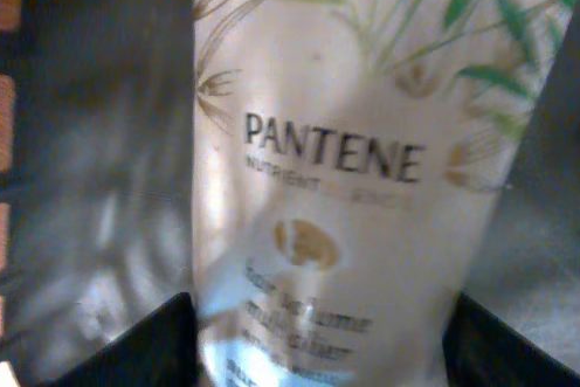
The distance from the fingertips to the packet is 6 cm.
